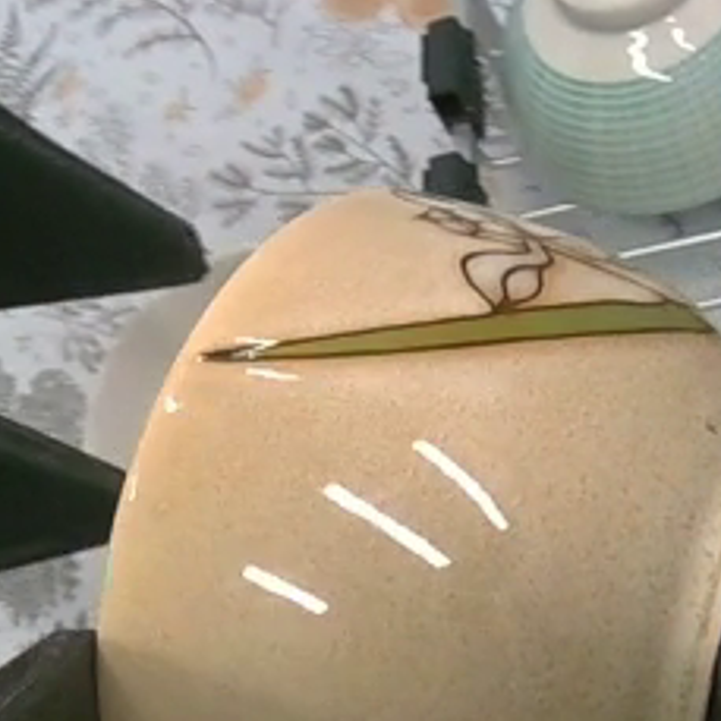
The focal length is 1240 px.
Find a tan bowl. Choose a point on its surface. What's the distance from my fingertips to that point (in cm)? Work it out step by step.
Where the fingertips would meet: at (405, 661), depth ≈ 14.9 cm
Tan bowl: at (461, 489), depth ≈ 13.5 cm
Ahead = object depth - fingertip depth = 13.5 - 14.9 = -1.4 cm
Right of the fingertips ≈ 0.6 cm
Down from the fingertips ≈ -2.0 cm
Straight-line distance = √(ahead² + right² + down²) = √((-1.4)² + 0.6² + (-2.0)²) = 2.5 cm
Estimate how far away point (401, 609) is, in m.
0.134
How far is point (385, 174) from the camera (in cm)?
50.5
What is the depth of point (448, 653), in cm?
13.3
